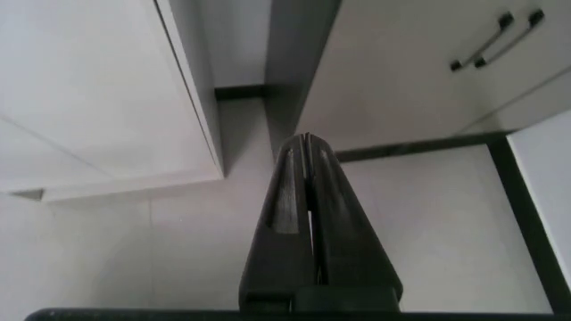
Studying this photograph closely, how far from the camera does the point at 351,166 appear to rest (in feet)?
3.760

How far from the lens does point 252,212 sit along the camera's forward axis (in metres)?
1.039

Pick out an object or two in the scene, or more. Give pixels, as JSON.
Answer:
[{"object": "cabinet handles", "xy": [495, 40]}]

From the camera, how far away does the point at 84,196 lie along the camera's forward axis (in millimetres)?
989

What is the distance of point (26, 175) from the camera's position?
0.763 meters
